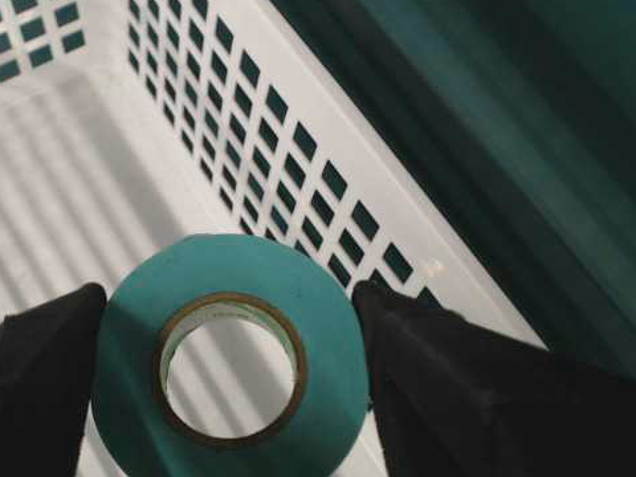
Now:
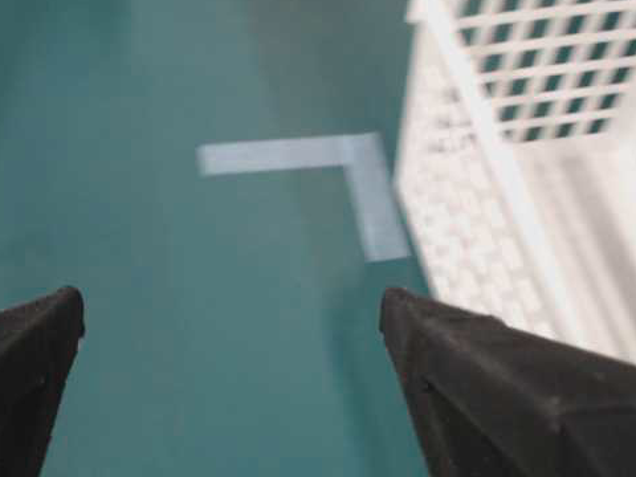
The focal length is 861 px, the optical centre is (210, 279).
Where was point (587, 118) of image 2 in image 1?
[53, 39]
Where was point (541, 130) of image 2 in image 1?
[15, 64]
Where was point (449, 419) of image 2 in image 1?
on the gripper
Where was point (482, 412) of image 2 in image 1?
on the gripper
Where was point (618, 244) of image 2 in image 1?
[126, 159]
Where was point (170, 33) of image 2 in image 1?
out of view
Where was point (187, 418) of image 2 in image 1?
out of view
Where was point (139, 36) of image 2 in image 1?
out of view
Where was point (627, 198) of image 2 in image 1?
[129, 106]
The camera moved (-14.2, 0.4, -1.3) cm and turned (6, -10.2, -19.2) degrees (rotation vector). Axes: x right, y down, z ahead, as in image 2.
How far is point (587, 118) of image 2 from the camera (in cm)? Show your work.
Same point in image 1: (53, 39)
Lens distortion: small
Without the rotation = (53, 39) rotated by (-6, 10.2, 19.2) degrees = (277, 122)
Parallax in x = 277 - 587 = -310 px
Pixels from centre = 277 - 210 = 67 px
Depth = (focal length · move right - pixels from centre · move ahead) / parallax = (861 · (-14.2) - 67 · (-1.3)) / (-310) = (-12226.2 - (-87.1)) / (-310) = -12139.1 / (-310) = 39.2 cm
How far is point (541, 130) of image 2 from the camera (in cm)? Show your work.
Same point in image 1: (15, 64)
Lens distortion: small
Without the rotation = (15, 64) rotated by (-6, 10.2, 19.2) degrees = (234, 134)
Parallax in x = 234 - 541 = -307 px
Pixels from centre = 234 - 210 = 24 px
Depth = (focal length · move right - pixels from centre · move ahead) / parallax = (861 · (-14.2) - 24 · (-1.3)) / (-307) = (-12226.2 - (-31.2)) / (-307) = -12195 / (-307) = 39.7 cm
